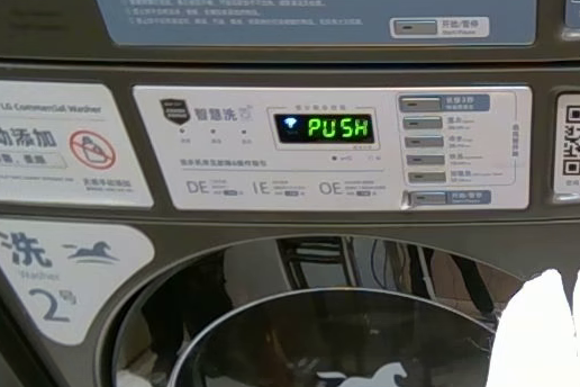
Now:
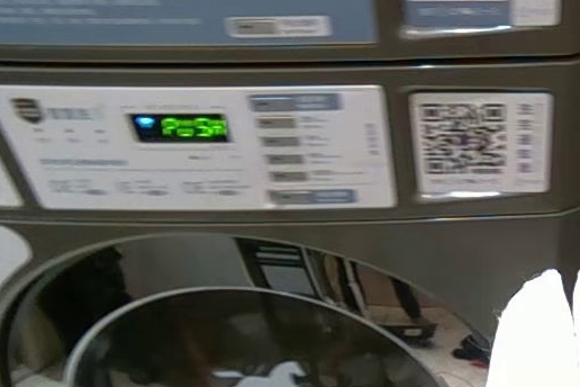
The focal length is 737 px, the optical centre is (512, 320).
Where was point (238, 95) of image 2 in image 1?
[389, 95]
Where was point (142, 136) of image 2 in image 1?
[285, 137]
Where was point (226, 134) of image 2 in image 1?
[370, 135]
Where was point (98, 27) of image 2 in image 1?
[259, 28]
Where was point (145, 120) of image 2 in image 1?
[291, 121]
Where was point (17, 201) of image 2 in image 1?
[150, 202]
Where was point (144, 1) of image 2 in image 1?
[309, 2]
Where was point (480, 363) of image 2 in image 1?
out of view
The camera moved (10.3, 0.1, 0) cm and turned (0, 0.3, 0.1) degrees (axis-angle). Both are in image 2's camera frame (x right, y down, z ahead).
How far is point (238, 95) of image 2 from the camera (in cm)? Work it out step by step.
In image 1: (389, 95)
Lens distortion: small
Without the rotation = (389, 95) rotated by (0, -0.3, -0.1) degrees = (385, 95)
Disparity in x = 385 - 238 = 147 px
Pixels from centre = 385 - 512 = -127 px
Depth = (focal length · move right - pixels from centre · move ahead) / disparity = (737 · 10.3 - (-127) · 0) / 147 = (7591.1 - 0) / 147 = 7591.1 / 147 = 51.6 cm
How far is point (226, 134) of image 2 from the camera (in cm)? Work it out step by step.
In image 1: (370, 135)
Lens distortion: small
Without the rotation = (370, 135) rotated by (0, -0.3, -0.1) degrees = (366, 135)
Disparity in x = 366 - 226 = 140 px
Pixels from centre = 366 - 512 = -146 px
Depth = (focal length · move right - pixels from centre · move ahead) / disparity = (737 · 10.3 - (-146) · 0) / 140 = (7591.1 - 0) / 140 = 7591.1 / 140 = 54.2 cm
